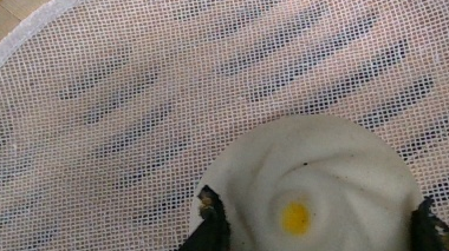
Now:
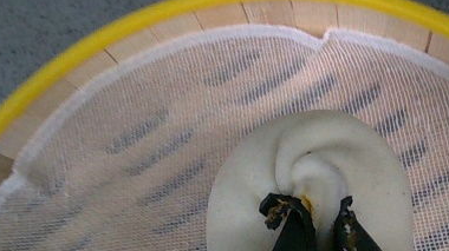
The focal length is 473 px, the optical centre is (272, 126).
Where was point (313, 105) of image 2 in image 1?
[300, 37]
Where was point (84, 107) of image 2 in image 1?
[31, 43]
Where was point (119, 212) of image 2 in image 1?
[75, 165]
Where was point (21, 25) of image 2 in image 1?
out of view
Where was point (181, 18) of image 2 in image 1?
out of view
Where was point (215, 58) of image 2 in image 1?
out of view
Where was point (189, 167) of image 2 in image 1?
[156, 112]
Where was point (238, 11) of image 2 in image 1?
out of view
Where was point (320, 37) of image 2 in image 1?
out of view
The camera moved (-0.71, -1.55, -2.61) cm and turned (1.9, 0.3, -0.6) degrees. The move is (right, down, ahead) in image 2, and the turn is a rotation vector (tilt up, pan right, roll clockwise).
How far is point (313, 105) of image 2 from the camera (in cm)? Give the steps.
Same point in image 1: (300, 37)
Lens distortion: small
With the camera's turn undone = (300, 37) rotated by (-1.9, -0.3, 0.6) degrees = (298, 53)
Shift in y = 53 - 105 = -52 px
Pixels from centre = 53 - 126 = -73 px
Depth = (focal length * move down - pixels from centre * move ahead) / shift = (473 * (-1.55) - (-73) * (-2.61)) / (-52) = (-733.15 - 190.53) / (-52) = -923.68 / (-52) = 17.8 cm
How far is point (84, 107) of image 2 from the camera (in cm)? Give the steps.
Same point in image 1: (31, 43)
Lens distortion: small
With the camera's turn undone = (31, 43) rotated by (-1.9, -0.3, 0.6) degrees = (30, 56)
Shift in x = 30 - 84 = -54 px
Pixels from centre = 30 - 272 = -242 px
Depth = (focal length * move right - pixels from centre * move ahead) / shift = (473 * (-0.71) - (-242) * (-2.61)) / (-54) = (-335.83 - 631.62) / (-54) = -967.45 / (-54) = 17.9 cm
